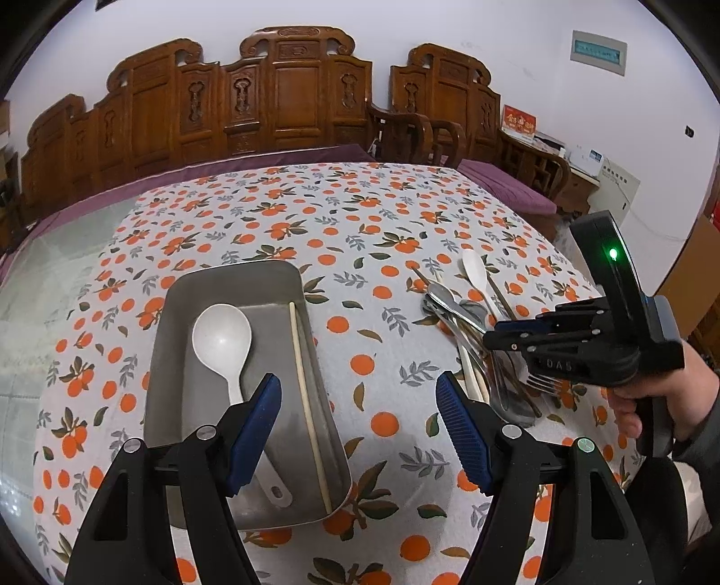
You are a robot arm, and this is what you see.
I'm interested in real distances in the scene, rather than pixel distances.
Input: Say how far the spot at <154, 227> is from the spot at <253, 156>.
Output: 782 millimetres.
Input: Say how far the spot at <425, 155> is from the spot at <356, 123>.
Output: 570 millimetres.
Input: Say how far the spot at <589, 333> is from the spot at <241, 515>.
Output: 276 millimetres.
Input: For this image, determine the depth of the spot at <241, 515>.
Output: 136 millimetres.
Input: Looking at this photo, what's the depth of the spot at <425, 155>?
Output: 732 millimetres.
Input: From where this photo was taken, how far away is the spot at <334, 88>?
Output: 969 millimetres.
